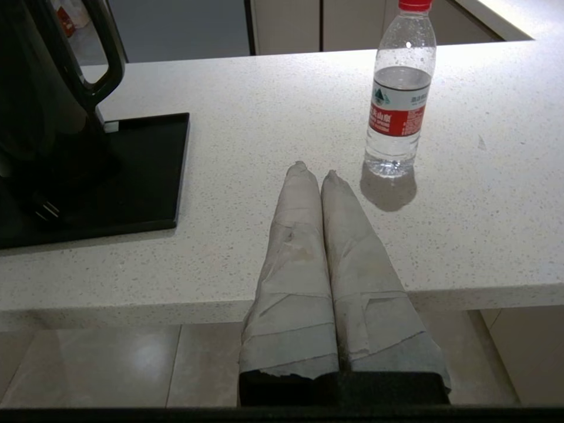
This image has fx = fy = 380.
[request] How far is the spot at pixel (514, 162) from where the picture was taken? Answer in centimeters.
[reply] 49.0 cm
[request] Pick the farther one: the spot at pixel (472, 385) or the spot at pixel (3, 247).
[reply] The spot at pixel (472, 385)
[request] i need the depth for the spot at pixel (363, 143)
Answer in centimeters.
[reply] 54.0 cm
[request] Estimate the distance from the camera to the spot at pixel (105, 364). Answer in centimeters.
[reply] 121.8 cm
